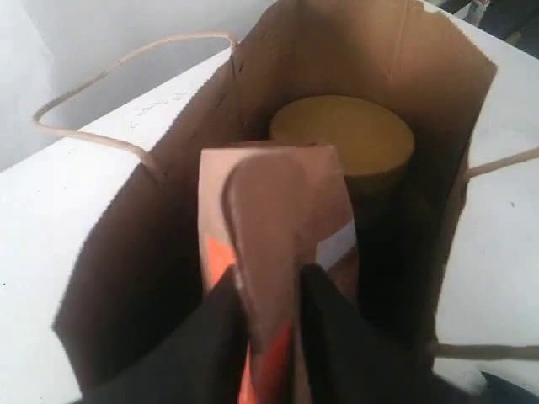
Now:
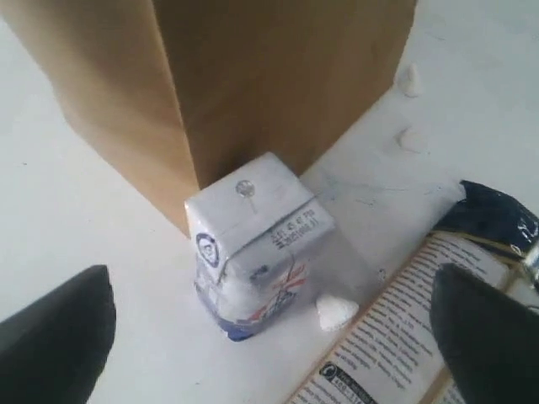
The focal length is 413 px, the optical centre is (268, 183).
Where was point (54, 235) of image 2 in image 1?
out of view
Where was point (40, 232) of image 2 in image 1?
out of view
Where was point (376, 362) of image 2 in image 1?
out of view
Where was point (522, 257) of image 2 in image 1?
out of view
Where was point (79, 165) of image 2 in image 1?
out of view
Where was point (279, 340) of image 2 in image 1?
out of view
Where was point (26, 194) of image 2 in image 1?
out of view
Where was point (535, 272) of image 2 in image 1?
out of view
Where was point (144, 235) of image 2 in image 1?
out of view
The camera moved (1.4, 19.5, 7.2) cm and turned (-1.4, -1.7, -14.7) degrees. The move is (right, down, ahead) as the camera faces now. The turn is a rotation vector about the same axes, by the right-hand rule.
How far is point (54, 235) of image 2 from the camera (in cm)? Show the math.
Same point in image 1: out of view, so can't triangulate
Depth ≈ 25.4 cm
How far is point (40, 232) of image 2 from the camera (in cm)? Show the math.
Same point in image 1: out of view, so can't triangulate
Depth ≈ 25.4 cm
